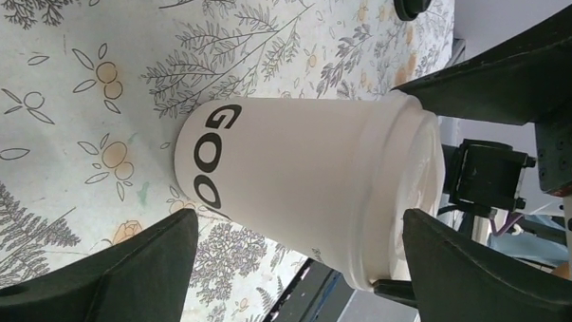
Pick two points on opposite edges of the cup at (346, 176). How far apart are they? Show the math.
True size: about 13.3 cm
Opposite edges: (192, 114), (433, 212)
Size in pixels = sqrt((433 - 192)^2 + (212 - 114)^2) = 260 px
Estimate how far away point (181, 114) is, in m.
0.214
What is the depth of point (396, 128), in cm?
15.8
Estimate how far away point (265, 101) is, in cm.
20.6
